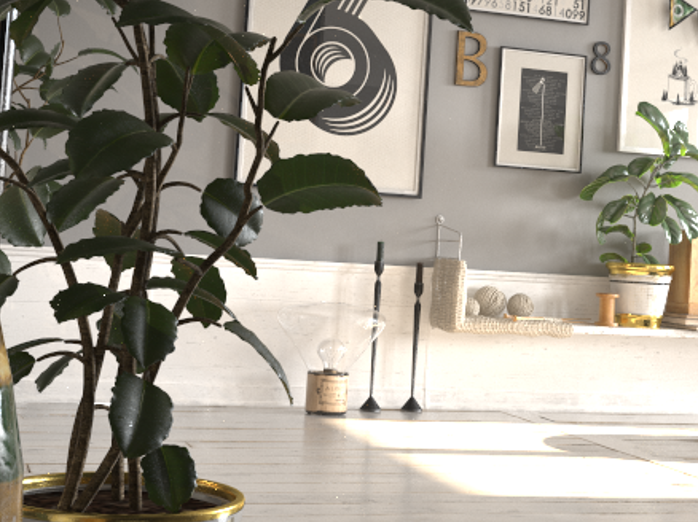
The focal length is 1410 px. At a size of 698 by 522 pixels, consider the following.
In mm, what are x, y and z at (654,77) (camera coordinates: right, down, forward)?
(1384, -832, 6280)

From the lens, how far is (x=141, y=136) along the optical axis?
1896mm

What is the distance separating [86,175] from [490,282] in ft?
14.4

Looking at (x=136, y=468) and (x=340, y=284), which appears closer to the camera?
(x=136, y=468)

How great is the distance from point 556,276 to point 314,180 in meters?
4.30

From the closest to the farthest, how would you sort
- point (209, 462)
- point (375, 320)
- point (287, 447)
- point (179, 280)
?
point (179, 280) → point (209, 462) → point (287, 447) → point (375, 320)

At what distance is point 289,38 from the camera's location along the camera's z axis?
1972 millimetres

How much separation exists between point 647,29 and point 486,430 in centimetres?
208

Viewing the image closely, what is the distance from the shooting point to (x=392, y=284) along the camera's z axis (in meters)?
5.98

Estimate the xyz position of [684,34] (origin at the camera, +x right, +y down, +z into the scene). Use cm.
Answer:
(154, -104, 632)

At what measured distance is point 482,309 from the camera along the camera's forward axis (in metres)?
5.98

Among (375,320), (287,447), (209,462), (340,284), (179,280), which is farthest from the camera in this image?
(340,284)

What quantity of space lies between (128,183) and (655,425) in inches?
93.3

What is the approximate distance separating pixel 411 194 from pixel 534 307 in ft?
2.49

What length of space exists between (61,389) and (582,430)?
2.03 m

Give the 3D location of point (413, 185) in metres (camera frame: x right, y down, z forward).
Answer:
(0.27, -0.32, 5.98)

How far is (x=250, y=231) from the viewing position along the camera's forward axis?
2170mm

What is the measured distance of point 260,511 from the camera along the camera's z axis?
140 inches

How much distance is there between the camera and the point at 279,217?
5.85 metres

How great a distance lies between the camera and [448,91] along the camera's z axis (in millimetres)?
6035

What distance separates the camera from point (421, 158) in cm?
597

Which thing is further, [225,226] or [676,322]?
[676,322]

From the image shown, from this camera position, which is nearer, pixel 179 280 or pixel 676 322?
pixel 179 280
